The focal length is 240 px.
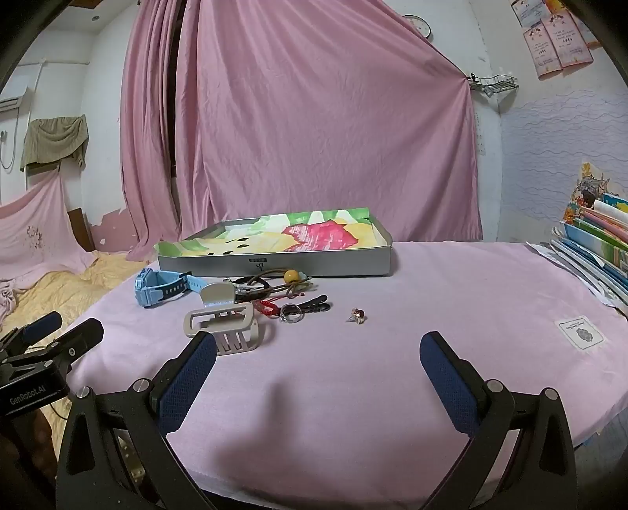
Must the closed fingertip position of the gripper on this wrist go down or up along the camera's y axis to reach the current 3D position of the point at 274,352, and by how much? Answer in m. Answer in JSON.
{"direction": "down", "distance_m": 0.034}

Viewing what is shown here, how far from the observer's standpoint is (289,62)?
35.72 inches

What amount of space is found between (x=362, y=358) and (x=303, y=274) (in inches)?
5.17

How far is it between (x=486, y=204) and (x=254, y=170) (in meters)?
1.25

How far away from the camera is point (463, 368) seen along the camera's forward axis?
7.1cm

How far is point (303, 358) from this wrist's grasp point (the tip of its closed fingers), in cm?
5.9

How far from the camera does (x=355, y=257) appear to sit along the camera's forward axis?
28.0 centimetres

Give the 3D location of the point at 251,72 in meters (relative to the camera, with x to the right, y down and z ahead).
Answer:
(-0.330, -0.992, 0.921)

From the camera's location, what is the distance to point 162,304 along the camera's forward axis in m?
0.26

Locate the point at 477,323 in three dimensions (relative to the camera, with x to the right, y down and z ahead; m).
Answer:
(0.155, 0.056, 0.188)

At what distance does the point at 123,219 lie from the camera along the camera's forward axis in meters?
1.53

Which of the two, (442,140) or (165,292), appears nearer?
(165,292)

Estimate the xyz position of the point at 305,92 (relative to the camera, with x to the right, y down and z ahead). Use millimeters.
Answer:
(-49, -836, 954)

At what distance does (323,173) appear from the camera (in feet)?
3.47

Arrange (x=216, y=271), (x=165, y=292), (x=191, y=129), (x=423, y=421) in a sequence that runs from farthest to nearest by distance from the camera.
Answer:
(x=191, y=129) → (x=216, y=271) → (x=165, y=292) → (x=423, y=421)

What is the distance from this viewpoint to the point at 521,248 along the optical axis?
33.7 cm

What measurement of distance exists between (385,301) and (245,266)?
176mm

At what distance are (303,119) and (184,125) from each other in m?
0.64

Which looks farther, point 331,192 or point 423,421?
point 331,192

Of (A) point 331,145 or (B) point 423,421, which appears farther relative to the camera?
(A) point 331,145

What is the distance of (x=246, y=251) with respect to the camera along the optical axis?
40.6 centimetres

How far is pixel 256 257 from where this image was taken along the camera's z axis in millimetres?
290

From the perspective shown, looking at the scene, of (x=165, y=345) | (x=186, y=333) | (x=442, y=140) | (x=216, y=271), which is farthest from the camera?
(x=442, y=140)

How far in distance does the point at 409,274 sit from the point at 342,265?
89mm

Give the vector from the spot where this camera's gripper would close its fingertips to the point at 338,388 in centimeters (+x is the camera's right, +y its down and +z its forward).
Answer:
(1.4, 4.6, 1.7)

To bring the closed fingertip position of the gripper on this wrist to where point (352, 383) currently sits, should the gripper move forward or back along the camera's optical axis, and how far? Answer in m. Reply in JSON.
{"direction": "forward", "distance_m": 0.020}

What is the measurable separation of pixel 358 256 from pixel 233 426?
0.719ft
